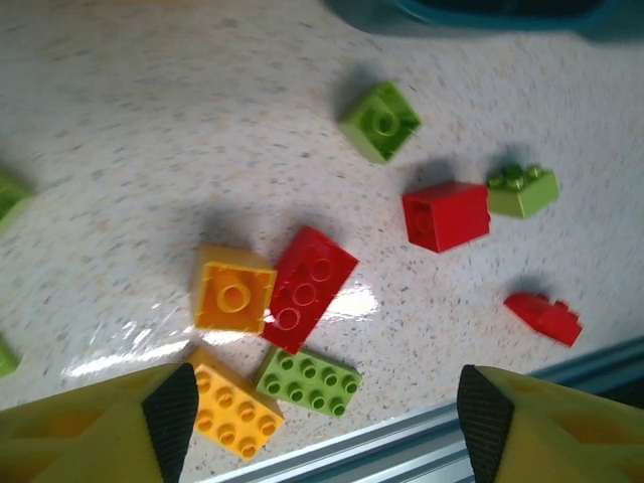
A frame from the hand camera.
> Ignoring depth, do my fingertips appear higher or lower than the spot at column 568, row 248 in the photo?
Lower
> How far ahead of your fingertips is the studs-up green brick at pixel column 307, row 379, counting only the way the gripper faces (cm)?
10.1 cm
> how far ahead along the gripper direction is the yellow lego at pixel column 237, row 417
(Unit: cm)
7.9 cm
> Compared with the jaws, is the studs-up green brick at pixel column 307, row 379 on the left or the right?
Left
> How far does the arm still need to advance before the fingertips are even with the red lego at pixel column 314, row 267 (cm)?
11.4 cm
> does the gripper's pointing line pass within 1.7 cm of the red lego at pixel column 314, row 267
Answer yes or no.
No
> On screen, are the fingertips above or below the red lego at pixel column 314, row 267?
Below
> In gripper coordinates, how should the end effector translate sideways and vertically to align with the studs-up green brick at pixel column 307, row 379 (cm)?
Left 1.2 cm, then down 10.5 cm
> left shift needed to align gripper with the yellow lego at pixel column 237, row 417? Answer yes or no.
Yes
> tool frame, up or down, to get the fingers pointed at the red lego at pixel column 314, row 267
Down
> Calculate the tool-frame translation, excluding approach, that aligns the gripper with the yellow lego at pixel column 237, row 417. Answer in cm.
Left 4.9 cm, then down 11.1 cm
